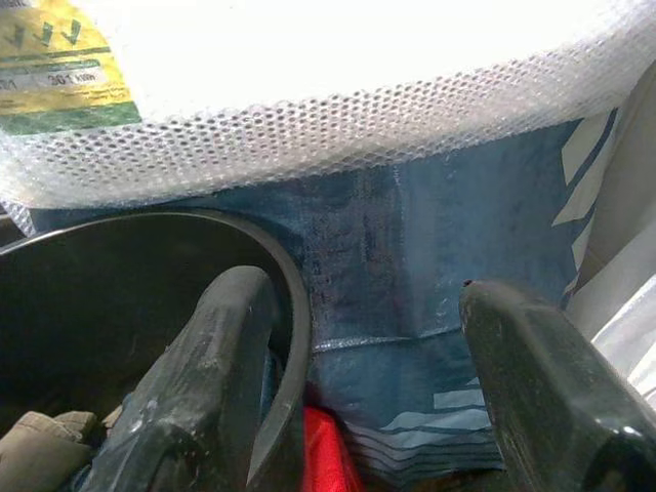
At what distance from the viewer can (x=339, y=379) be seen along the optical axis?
1.699 ft

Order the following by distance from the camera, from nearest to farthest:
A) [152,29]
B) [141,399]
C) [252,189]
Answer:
[141,399] → [152,29] → [252,189]

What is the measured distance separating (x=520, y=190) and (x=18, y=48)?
38.0cm

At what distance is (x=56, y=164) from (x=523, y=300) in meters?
0.32

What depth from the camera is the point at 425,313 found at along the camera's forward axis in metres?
0.45

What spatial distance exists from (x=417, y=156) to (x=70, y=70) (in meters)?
0.24

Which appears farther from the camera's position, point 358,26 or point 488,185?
point 488,185

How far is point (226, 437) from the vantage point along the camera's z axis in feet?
0.20

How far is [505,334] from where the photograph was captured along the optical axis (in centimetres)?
7.7

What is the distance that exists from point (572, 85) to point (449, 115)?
0.314 ft

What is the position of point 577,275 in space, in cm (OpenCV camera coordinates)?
(28.5, 3.3, 47.8)

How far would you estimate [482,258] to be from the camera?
1.358 feet

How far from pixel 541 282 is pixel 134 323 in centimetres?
43.9

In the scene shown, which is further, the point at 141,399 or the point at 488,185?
the point at 488,185

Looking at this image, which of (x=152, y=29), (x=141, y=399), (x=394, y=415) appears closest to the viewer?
(x=141, y=399)

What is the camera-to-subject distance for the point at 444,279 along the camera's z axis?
0.42 m

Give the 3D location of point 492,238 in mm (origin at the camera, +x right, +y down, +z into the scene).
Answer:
(157, -8, 403)

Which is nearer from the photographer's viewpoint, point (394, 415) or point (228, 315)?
point (228, 315)

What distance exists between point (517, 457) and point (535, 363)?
0.063 feet

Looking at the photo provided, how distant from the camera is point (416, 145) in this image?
0.33m

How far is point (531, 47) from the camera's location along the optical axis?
27.3cm

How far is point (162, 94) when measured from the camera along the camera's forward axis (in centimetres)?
26.5

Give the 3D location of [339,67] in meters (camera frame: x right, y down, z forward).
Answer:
(0.006, -0.117, 0.271)
